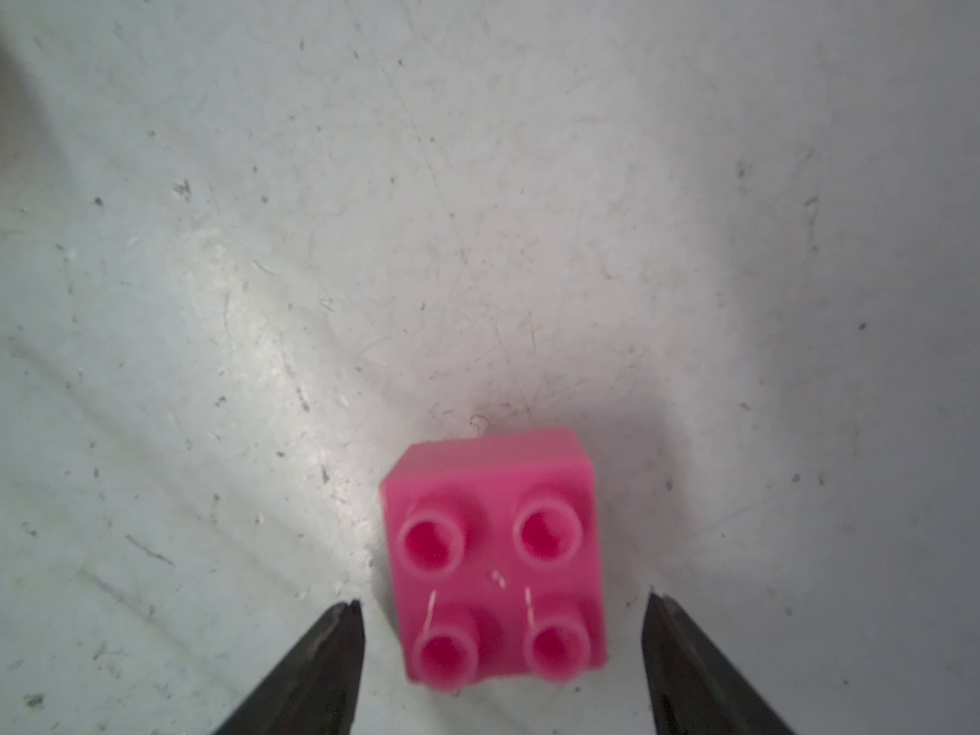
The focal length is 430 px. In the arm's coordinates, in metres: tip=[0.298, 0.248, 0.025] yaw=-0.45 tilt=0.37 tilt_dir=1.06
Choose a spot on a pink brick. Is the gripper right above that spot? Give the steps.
Pink brick: at (494, 563)
Where the gripper would land: (500, 598)
Gap right in the image ≈ -0.002 m
Gap up in the image ≈ 0.023 m
Image right, in the arm's axes = (cos(yaw), sin(yaw)) = (cos(-0.45), sin(-0.45)) = (0.900, -0.435)
Image up, in the arm's axes = (-sin(yaw), cos(yaw)) = (0.435, 0.900)
Move = gap right × image right + gap up × image up = -0.002 × (0.900, -0.435) + 0.023 × (0.435, 0.900) = (0.008, 0.022) m
Goal = tip + move = (0.298, 0.248) + (0.008, 0.022) = (0.306, 0.270) m
Length of the move = √(0.008² + 0.022²) = 0.023 m
Lined up (within 0.02 m)? 0.023 ≥ 0.02, so no
